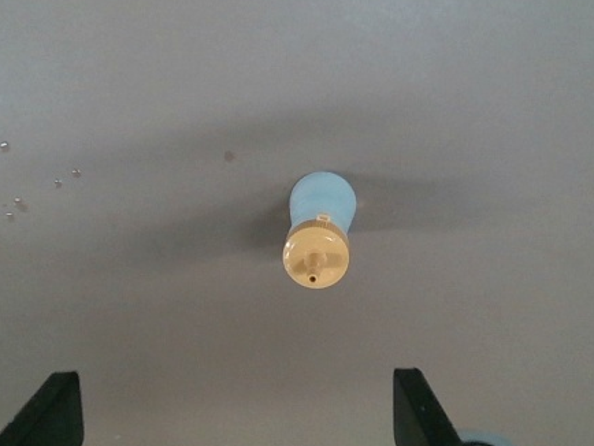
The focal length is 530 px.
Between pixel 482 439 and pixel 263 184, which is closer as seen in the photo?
pixel 263 184

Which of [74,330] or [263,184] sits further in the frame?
[74,330]

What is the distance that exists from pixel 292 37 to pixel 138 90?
0.570ft

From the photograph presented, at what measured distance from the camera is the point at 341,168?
1.846ft

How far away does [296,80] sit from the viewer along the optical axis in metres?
0.537

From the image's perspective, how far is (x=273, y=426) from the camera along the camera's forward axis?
0.674 m

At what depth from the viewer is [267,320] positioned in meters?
0.628

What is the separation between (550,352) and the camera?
2.002 feet

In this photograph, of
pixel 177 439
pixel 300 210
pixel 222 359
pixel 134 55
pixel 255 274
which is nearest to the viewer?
pixel 300 210

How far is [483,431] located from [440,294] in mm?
186

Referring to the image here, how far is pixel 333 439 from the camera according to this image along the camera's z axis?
2.208ft

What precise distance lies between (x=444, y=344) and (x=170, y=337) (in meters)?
0.321

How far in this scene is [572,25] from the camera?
49.9cm

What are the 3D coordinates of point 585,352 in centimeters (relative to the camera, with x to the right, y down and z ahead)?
(31.8, 14.2, 60.7)

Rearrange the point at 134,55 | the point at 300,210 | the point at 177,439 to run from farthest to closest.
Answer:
the point at 177,439
the point at 134,55
the point at 300,210

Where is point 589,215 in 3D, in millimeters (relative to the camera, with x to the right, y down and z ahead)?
(301, -8, 557)

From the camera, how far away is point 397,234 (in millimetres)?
581

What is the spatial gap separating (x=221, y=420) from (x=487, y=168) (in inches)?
17.35

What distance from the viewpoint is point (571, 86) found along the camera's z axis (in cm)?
51.7

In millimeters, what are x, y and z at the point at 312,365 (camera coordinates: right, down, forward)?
(18, 168, 642)

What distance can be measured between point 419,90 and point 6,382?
631mm

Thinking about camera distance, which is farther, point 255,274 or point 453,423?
point 453,423

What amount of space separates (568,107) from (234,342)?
444mm
